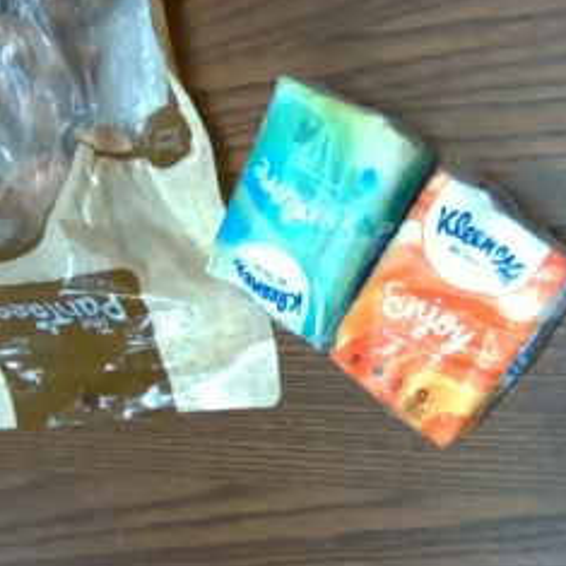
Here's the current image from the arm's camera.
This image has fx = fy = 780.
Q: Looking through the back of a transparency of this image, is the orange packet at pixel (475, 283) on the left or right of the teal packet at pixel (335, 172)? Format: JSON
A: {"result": "left"}
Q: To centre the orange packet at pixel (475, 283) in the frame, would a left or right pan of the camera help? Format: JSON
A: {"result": "right"}
